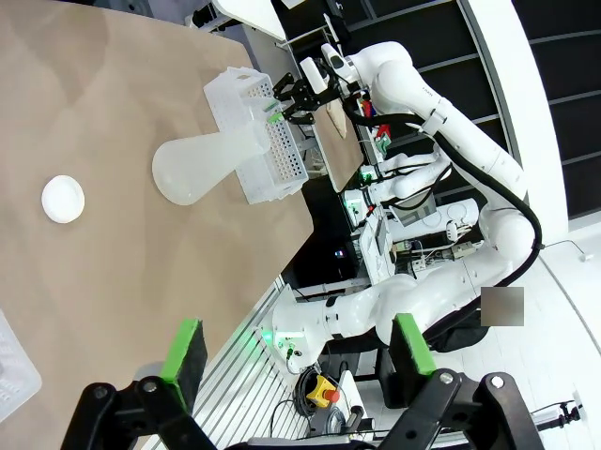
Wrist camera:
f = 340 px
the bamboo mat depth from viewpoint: not visible
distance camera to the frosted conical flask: 1.5 feet
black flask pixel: not in the image
